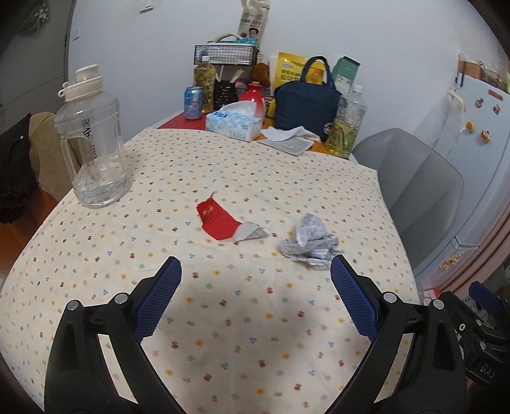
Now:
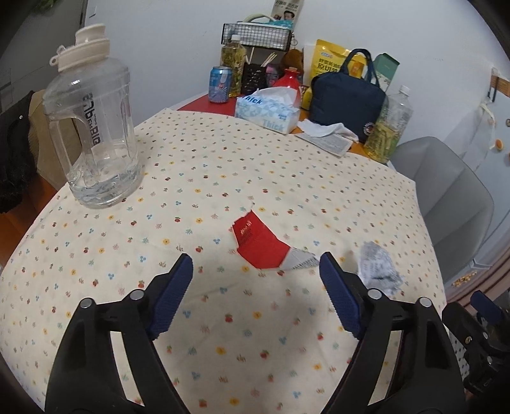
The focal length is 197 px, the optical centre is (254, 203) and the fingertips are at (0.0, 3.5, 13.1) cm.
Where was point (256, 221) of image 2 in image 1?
[217, 207]
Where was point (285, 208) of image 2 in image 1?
[242, 197]
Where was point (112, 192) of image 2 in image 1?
[108, 194]
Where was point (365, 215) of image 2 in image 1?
[317, 200]
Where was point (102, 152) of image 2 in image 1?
[99, 164]
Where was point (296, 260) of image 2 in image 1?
[245, 231]
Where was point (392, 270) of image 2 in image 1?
[325, 232]
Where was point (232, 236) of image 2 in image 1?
[199, 219]
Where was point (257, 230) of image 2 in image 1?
[218, 213]
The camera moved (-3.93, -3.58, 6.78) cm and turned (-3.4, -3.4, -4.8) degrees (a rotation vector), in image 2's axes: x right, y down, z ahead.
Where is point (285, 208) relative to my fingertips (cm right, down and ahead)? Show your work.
In image 1: (242, 197)
Lens distortion: small
With the camera's turn undone = (242, 197) rotated by (3.4, 3.4, 4.8) degrees = (255, 185)
Shift in x = 255 − 285 = -30 px
Pixels from centre = 255 − 254 = 1 px
Depth = (focal length × move right − pixels from centre × move ahead) ÷ shift = (197 × (-3.93) − 1 × 6.78) ÷ (-30) = (-774.21 − 6.78) ÷ (-30) = -780.99 ÷ (-30) = 26.0 cm
Right of the camera = (x − centre x) × depth ÷ focal length = (285 − 254) × 26.0 ÷ 197 = 4.1 cm
Down from the camera = (y − centre y) × depth ÷ focal length = (208 − 203) × 26.0 ÷ 197 = 0.7 cm
From the fingertips = (right, down, depth) − fingertips = (4.1, 0.7, 26.0) − (0.0, 3.5, 13.1) = (4.1, -2.8, 12.9) cm
Would the fingertips close on that exact spot? no
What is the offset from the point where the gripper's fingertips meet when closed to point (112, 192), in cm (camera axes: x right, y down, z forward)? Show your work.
In image 1: (108, 194)
Lens distortion: too large to triangulate
Depth ≈ 20.2 cm
Right of the camera ≈ -18.1 cm
Down from the camera ≈ -1.5 cm
From the fingertips = (right, down, depth) − fingertips = (-18.1, -1.5, 20.2) − (0.0, 3.5, 13.1) = (-18.1, -5.0, 7.1) cm
Would the fingertips close on that exact spot? no
